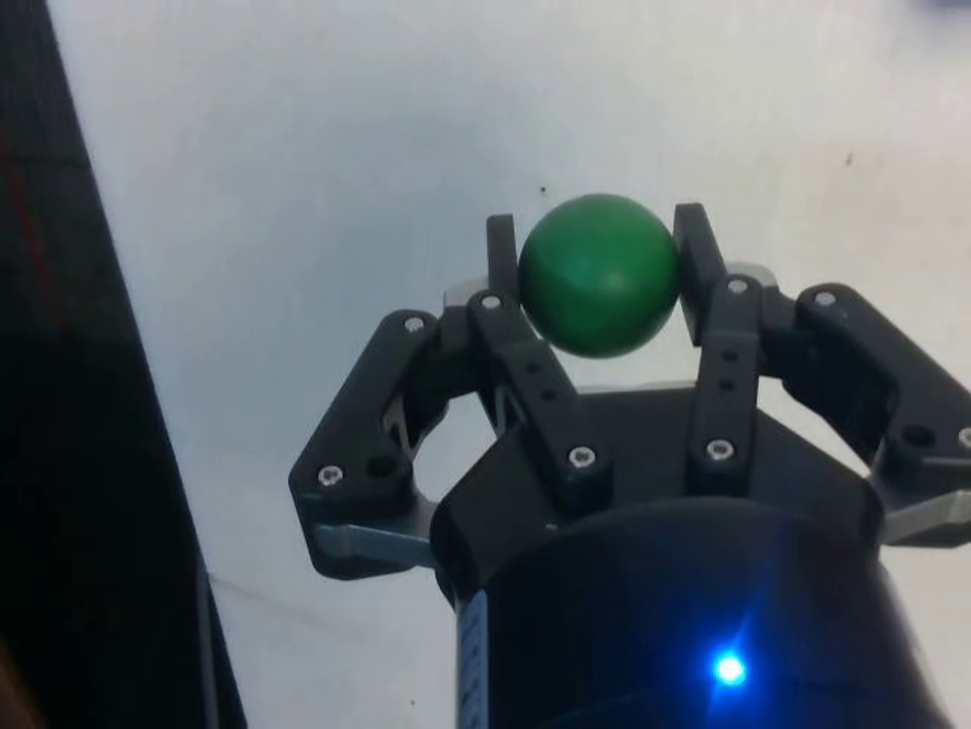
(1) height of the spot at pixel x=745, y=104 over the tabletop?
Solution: 0 cm.
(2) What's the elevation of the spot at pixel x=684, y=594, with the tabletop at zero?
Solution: 26 cm.
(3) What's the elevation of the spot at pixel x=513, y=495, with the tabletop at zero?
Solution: 23 cm.
